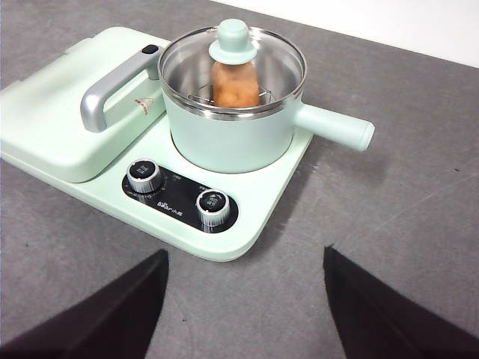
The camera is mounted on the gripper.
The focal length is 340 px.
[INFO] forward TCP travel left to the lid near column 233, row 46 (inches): 9.9
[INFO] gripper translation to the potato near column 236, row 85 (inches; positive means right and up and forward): -0.4, 1.4, 10.3
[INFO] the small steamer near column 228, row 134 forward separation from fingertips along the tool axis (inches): 9.0
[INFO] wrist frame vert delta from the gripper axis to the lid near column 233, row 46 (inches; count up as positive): 2.9
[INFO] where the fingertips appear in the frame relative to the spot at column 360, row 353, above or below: above
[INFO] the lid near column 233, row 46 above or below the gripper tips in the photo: above
